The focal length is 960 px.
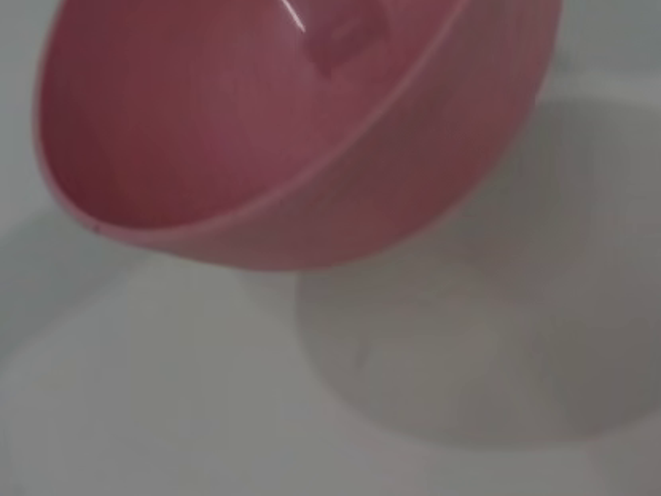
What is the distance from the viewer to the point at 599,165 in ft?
1.028

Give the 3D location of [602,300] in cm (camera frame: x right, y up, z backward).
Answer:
(7.9, -1.5, -27.6)

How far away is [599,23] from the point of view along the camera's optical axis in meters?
0.362

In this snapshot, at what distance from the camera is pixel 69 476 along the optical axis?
28.9 cm

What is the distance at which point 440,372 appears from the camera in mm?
276

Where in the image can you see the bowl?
(305,86)

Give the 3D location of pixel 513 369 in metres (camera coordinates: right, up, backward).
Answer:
(0.052, -0.034, -0.269)

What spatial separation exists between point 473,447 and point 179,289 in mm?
123

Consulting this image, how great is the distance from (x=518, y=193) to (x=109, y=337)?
0.143 m

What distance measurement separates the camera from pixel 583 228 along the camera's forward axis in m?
0.297

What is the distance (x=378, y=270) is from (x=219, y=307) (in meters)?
0.054

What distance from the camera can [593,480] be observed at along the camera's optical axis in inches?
9.41

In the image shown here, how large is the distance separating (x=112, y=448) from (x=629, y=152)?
188 mm

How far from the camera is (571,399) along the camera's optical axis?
25.7 cm

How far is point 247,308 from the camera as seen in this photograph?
31.5 cm
